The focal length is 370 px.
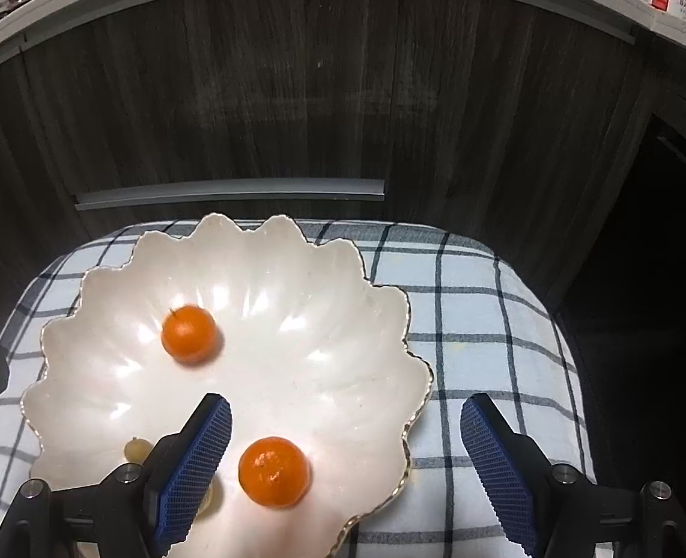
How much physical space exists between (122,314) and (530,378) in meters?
0.348

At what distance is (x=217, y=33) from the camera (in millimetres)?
389

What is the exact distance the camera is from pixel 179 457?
0.077 metres

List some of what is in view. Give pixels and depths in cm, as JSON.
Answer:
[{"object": "checked cloth", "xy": [492, 340], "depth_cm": 29.8}, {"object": "orange", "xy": [188, 334], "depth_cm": 25.8}, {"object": "white scalloped bowl", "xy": [342, 364], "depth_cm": 27.4}, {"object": "small brown fruit", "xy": [136, 449], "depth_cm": 20.6}]

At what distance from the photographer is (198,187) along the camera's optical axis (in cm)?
56.5

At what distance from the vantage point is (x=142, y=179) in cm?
55.2

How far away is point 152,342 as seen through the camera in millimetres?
286

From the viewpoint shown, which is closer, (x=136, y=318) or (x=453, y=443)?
(x=453, y=443)

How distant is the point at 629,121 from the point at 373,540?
2.136 ft

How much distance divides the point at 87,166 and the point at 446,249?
0.601 m

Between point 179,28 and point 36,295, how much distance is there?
1.245 feet

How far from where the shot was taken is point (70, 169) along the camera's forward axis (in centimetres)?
52.0

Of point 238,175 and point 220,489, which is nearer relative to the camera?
point 220,489

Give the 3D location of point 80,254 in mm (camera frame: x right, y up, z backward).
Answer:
(-323, 35, -374)

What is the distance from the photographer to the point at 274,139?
51.1 centimetres

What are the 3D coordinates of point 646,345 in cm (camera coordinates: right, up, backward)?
(47.0, -9.6, -42.7)

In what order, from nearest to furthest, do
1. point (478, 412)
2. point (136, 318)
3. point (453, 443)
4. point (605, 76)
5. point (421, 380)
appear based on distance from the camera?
point (478, 412), point (421, 380), point (453, 443), point (136, 318), point (605, 76)

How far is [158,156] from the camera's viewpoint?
20.56 inches
